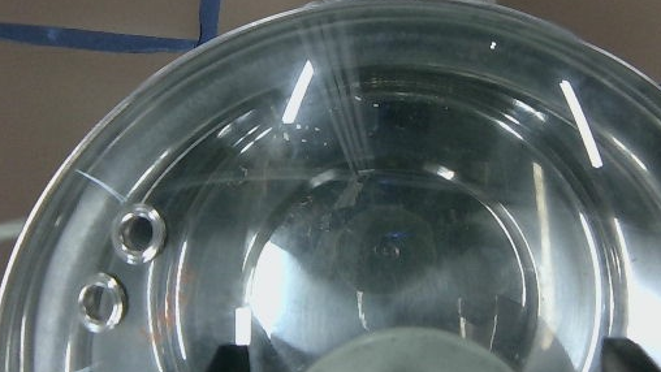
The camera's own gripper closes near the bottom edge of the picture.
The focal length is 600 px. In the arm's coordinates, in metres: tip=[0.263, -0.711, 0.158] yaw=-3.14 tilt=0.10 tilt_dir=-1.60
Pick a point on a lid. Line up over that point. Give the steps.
Lid: pixel (320, 219)
Where the gripper would land: (423, 359)
Gap right in the image ≈ -0.038 m
Gap up in the image ≈ 0.023 m
Image right, in the arm's axes = (cos(yaw), sin(yaw)) = (cos(-3.14), sin(-3.14)) = (-1.000, -0.002)
Image up, in the arm's axes = (-sin(yaw), cos(yaw)) = (0.002, -1.000)
Move = gap right * image right + gap up * image up = -0.038 * (-1.000, -0.002) + 0.023 * (0.002, -1.000) = (0.038, -0.023) m
Target = tip + move = (0.263, -0.711) + (0.038, -0.023) = (0.301, -0.734) m
Length of the move = sqrt(0.038^2 + (-0.023)^2) = 0.044 m
Lined up before the move (within 0.02 m)? 0.044 >= 0.02, so no
